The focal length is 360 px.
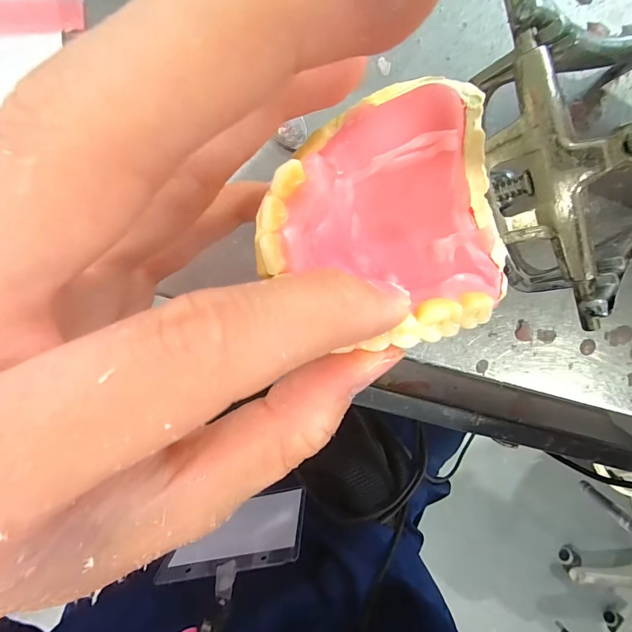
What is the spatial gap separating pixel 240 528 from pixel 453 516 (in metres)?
1.154

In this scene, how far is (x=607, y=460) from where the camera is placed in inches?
10.12

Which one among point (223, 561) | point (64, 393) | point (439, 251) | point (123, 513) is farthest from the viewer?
point (223, 561)

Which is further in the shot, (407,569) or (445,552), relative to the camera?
(445,552)

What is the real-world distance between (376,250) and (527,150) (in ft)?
0.189

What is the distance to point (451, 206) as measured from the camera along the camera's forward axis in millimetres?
91

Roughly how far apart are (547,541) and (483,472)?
349 millimetres

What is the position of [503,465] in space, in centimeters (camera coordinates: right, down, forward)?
(60.6, 48.4, 116.6)

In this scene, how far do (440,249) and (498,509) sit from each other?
55.74 inches

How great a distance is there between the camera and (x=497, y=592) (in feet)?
3.973

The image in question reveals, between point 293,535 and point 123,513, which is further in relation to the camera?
point 293,535

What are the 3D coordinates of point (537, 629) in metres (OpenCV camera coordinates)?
(0.747, 1.060, 1.218)

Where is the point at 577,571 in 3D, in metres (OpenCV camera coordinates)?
(0.811, 0.793, 1.116)

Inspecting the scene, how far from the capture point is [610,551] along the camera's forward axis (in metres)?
1.195

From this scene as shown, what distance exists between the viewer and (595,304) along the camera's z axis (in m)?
0.107

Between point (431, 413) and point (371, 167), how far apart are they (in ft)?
0.670

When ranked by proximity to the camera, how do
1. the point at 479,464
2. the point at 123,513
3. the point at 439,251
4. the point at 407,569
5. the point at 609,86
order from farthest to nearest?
the point at 479,464
the point at 407,569
the point at 609,86
the point at 439,251
the point at 123,513

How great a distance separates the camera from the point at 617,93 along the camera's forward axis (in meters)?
0.131

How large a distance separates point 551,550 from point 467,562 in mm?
298

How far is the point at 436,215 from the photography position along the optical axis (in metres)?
0.091

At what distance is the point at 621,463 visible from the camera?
0.259 meters

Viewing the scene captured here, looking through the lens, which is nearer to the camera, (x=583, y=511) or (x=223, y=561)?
(x=223, y=561)

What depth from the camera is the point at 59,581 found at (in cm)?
6.4
